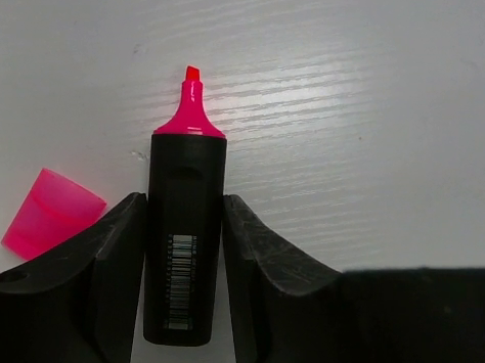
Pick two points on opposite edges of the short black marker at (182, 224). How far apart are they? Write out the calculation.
Actual span ≈ 9.6 cm
Edge pixels: (174, 344), (194, 67)
Apparent span = √((194 − 174)² + (344 − 67)²) = 278 px
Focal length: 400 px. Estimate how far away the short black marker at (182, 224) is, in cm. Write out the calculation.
Depth = focal length × actual span ÷ apparent span = 400 × 9.6 ÷ 278 = 13.8 cm
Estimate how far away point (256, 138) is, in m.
0.15
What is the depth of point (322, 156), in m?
0.15
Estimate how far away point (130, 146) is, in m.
0.15
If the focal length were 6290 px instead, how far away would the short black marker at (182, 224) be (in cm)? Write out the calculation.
Depth = focal length × actual span ÷ apparent span = 6290 × 9.6 ÷ 278 = 217.2 cm
